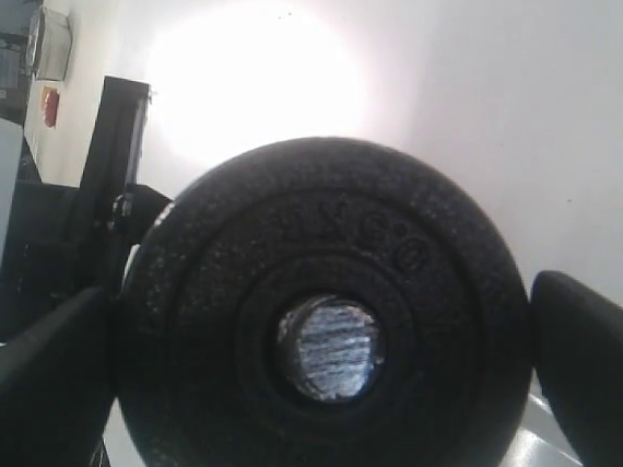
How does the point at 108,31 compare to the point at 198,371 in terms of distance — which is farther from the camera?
the point at 108,31

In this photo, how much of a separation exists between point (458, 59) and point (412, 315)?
19.4 cm

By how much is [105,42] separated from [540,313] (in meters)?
0.886

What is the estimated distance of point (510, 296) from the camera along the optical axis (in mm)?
96

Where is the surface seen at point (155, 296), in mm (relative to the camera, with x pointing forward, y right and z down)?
(91, -26, 11)

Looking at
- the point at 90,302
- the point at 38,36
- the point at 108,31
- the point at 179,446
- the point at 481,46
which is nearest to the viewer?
the point at 179,446

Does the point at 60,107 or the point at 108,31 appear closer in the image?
the point at 108,31

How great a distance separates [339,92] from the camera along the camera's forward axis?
0.330m

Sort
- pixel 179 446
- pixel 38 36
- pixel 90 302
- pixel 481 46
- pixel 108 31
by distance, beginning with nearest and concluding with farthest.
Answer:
pixel 179 446, pixel 90 302, pixel 481 46, pixel 108 31, pixel 38 36

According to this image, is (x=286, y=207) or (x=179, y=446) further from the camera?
(x=286, y=207)

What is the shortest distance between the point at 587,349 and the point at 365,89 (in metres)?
0.245

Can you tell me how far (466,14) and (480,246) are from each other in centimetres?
19.4

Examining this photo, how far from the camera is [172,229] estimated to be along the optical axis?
0.092 metres

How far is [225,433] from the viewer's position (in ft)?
0.235

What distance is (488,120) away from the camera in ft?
0.769

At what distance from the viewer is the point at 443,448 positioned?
0.068m

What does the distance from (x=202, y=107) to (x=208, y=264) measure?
17.50 inches

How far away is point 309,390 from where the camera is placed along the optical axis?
0.087 m

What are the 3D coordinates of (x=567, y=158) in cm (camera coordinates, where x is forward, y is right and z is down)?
(20.2, 9.6, -2.8)

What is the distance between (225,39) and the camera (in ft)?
1.578

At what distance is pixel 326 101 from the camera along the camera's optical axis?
341 mm

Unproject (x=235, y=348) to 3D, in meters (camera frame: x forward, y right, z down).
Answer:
(0.093, -0.013, 0.019)

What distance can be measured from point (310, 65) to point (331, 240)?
11.52 inches
